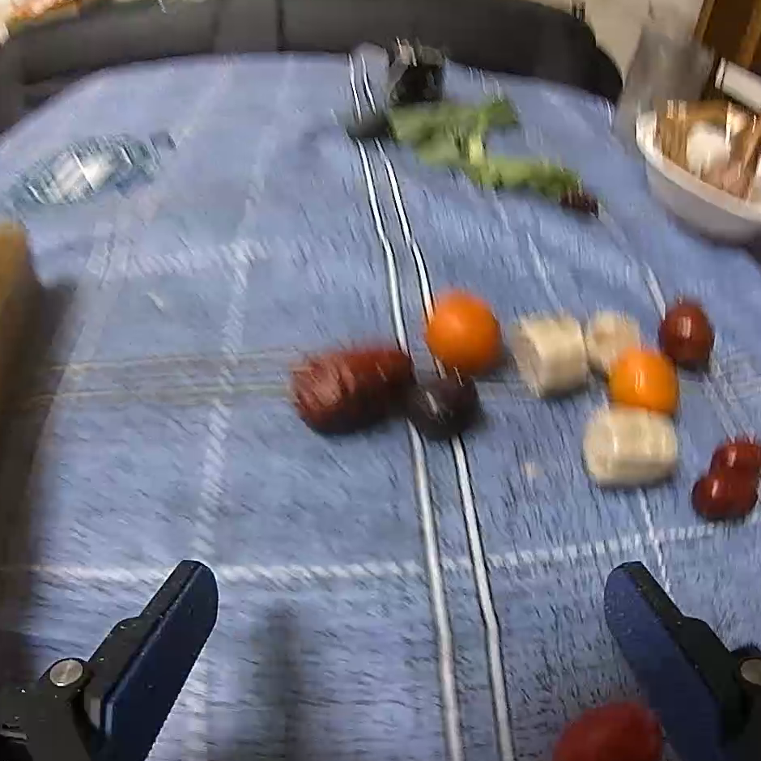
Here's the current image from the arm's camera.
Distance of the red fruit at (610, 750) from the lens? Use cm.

Depth: 10.0 centimetres.

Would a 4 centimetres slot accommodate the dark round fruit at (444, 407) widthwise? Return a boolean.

True

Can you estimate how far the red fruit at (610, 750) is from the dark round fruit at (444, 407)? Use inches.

4.9 inches

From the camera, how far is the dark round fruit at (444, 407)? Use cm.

17.5 centimetres or so.

